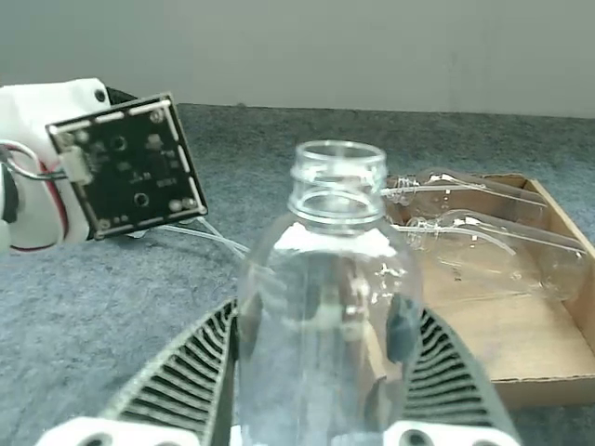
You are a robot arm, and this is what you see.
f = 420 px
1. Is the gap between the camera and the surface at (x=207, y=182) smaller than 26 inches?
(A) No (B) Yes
(B)
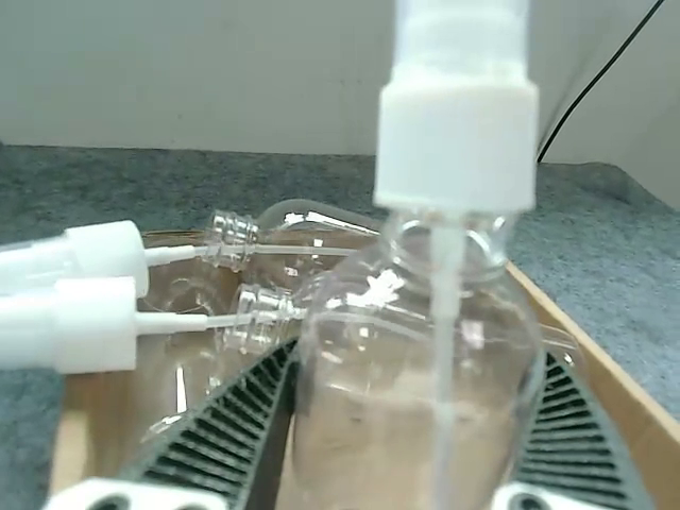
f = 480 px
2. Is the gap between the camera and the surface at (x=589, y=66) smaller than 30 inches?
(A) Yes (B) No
(A)
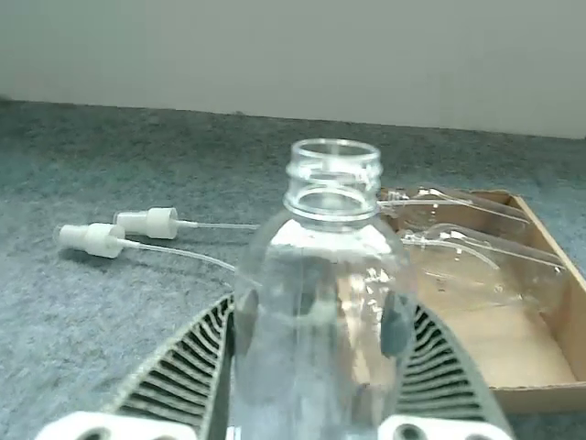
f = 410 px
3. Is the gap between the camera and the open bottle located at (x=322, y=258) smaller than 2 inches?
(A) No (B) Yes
(A)
